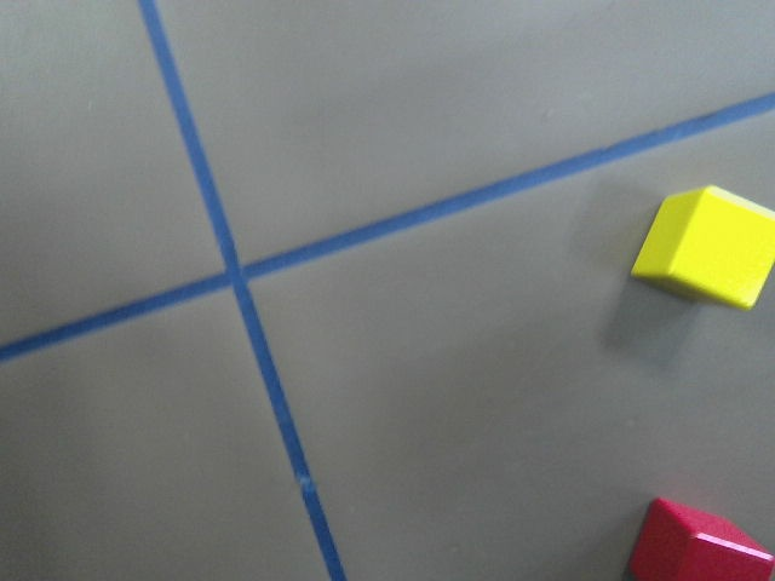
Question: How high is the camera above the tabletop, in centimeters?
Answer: 34.9

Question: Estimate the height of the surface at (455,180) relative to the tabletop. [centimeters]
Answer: 0.0

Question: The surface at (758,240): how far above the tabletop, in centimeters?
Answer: 4.5

